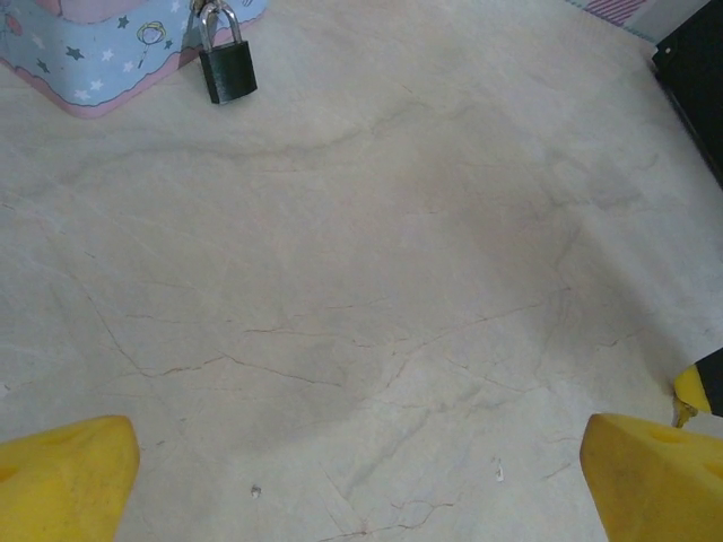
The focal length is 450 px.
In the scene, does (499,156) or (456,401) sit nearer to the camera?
(456,401)

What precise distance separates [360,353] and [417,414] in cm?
4.5

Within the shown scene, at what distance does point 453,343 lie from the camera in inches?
10.58

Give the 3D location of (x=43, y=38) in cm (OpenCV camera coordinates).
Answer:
(-13.4, -10.0, 18.9)

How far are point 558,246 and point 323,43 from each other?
0.794ft

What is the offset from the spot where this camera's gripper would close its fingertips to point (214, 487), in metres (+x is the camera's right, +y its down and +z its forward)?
(-0.059, 0.054, 0.090)

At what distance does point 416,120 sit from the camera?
34.2cm

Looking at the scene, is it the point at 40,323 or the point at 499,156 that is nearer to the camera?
the point at 40,323

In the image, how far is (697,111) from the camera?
22.43 inches

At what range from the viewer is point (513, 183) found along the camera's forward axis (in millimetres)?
363

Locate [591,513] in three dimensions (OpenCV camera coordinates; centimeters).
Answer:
(14.1, 14.4, 26.2)

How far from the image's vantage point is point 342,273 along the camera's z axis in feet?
0.835

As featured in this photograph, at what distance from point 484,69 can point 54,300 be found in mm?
399

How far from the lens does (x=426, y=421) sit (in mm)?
239

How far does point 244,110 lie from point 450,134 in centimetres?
16.5

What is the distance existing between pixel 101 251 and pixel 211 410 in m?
0.089

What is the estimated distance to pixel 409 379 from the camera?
0.804ft

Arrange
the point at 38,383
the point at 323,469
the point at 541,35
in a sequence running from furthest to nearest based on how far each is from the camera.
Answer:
the point at 541,35 > the point at 323,469 > the point at 38,383

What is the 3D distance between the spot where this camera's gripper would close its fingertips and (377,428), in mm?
140

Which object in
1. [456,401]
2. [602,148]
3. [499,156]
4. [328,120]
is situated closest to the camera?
[456,401]

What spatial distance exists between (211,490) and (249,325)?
0.074 m

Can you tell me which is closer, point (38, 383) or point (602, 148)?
point (38, 383)

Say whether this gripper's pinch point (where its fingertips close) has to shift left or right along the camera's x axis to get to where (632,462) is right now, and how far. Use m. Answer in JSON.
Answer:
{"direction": "right", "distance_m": 0.048}

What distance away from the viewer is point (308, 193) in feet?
0.878

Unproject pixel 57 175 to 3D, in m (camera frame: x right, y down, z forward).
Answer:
(-0.141, -0.046, 0.207)

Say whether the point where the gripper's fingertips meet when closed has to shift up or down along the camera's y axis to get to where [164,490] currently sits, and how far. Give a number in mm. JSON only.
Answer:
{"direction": "down", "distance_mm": 52}

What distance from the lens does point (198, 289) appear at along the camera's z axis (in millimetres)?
215
